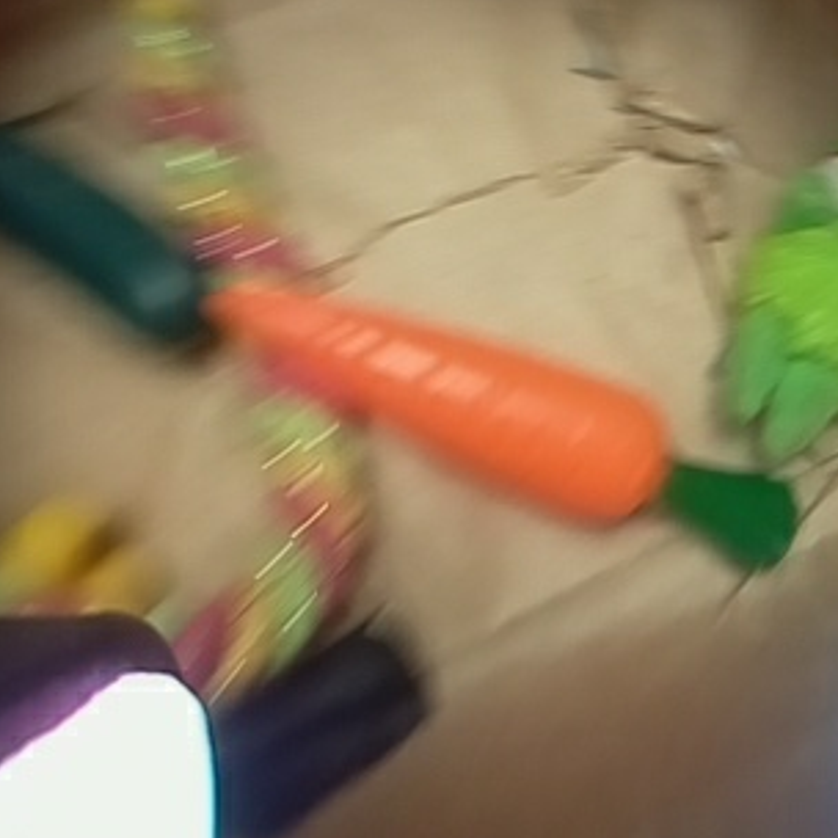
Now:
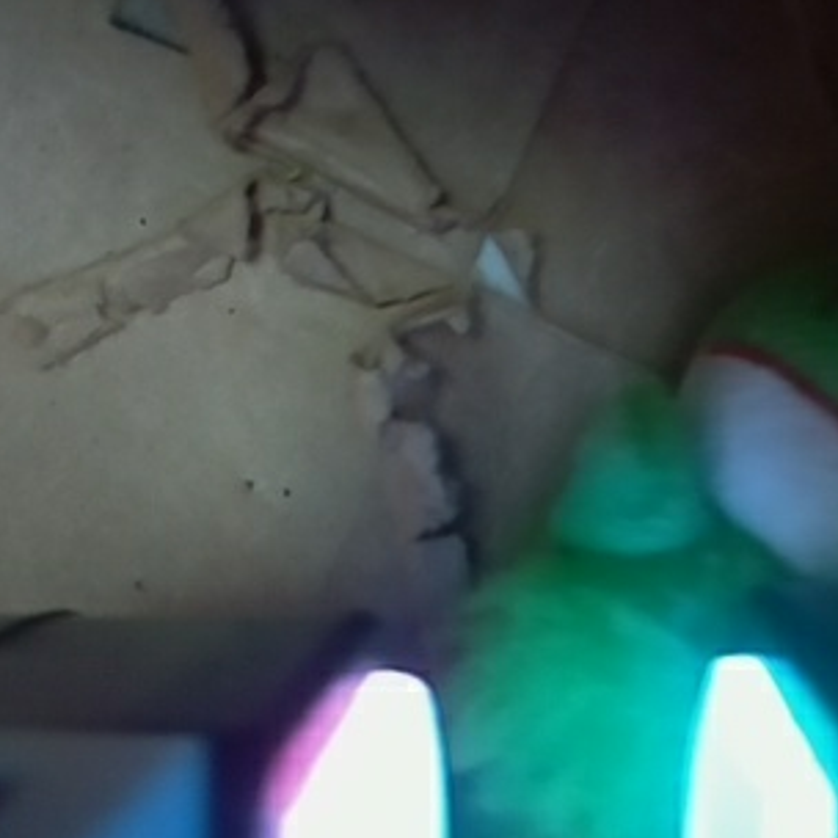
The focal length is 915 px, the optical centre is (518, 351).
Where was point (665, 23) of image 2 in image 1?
[784, 51]
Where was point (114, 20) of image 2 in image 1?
[581, 63]
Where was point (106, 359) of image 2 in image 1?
[585, 186]
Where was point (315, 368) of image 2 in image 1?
[663, 186]
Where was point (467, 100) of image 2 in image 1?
[712, 85]
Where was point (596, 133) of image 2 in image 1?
[762, 94]
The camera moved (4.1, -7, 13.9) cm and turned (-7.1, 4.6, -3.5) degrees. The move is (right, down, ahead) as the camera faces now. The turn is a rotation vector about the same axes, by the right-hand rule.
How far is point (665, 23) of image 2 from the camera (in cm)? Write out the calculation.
Same point in image 1: (784, 51)
Lens distortion: small
Corrected for the turn = (784, 51) rotated by (7.1, -4.6, 3.5) degrees = (738, -57)
Parallax in y = -57 − 23 = -80 px
Pixels from centre = -57 − 351 = -408 px
Depth = (focal length × move down − pixels from centre × move ahead) / parallax = (915 × (-7) − (-408) × 13.9) / (-80) = (-6405 − (-5671.2)) / (-80) = -733.8 / (-80) = 9.2 cm
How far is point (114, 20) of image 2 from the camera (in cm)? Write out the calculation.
Same point in image 1: (581, 63)
Lens distortion: too large to triangulate
Estimated depth ≈ 8.5 cm
